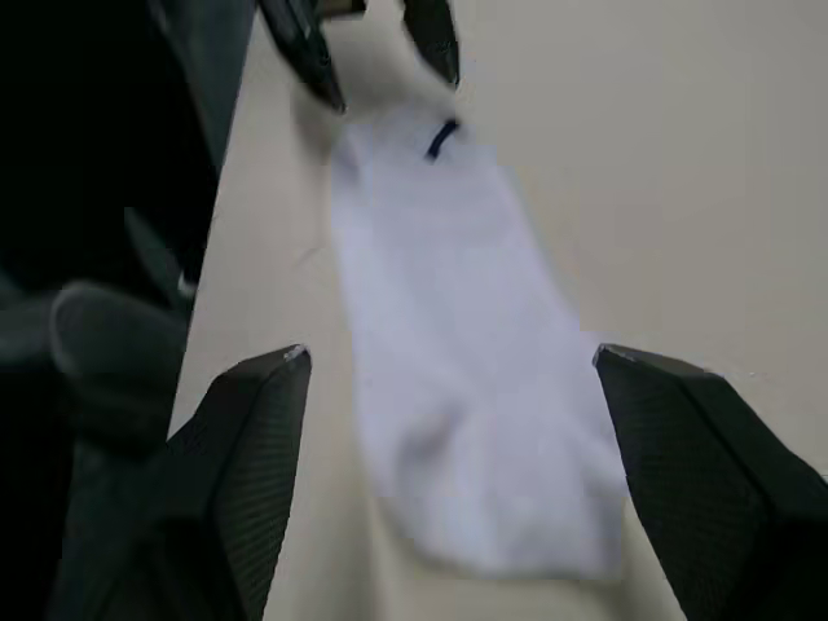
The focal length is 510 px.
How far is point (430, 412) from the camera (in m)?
0.151
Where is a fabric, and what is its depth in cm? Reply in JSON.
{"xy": [487, 436], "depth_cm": 14.5}
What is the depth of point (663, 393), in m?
0.077
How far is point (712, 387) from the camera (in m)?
0.073
